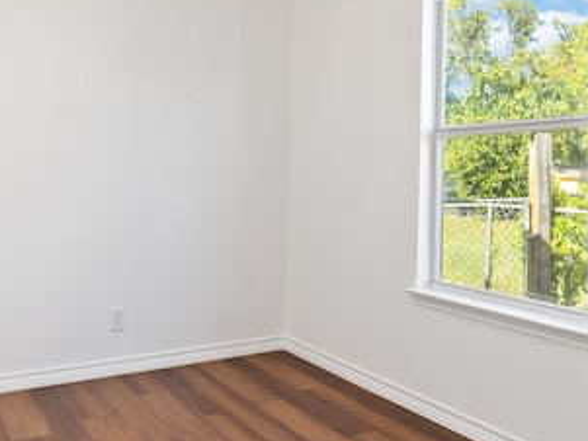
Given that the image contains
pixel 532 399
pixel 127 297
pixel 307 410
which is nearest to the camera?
pixel 532 399

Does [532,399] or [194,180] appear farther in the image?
[194,180]

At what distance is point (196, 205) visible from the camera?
3.79m

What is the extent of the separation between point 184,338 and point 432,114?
6.60ft

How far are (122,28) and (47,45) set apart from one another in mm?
429

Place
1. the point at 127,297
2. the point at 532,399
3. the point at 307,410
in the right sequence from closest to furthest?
the point at 532,399 → the point at 307,410 → the point at 127,297

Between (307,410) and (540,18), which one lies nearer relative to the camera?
(540,18)

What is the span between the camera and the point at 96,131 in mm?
3451

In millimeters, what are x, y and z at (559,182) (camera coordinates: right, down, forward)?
(1090, -157, 2446)

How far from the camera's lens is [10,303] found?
3265 millimetres

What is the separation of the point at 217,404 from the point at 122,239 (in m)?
1.13

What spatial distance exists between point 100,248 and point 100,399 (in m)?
0.83

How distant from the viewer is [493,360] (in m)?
2.63

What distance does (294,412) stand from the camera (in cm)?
301

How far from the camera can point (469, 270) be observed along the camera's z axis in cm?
292

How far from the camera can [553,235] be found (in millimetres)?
2480

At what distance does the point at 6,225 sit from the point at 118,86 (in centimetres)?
98

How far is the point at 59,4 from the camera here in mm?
3318

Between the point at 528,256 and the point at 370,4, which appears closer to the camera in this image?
the point at 528,256

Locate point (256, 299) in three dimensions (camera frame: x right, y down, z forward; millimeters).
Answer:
(-242, 522, 4032)

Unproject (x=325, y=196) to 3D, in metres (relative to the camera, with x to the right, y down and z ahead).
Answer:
(0.20, -0.15, 3.76)

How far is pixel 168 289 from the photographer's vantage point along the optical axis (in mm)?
3715

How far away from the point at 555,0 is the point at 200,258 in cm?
244
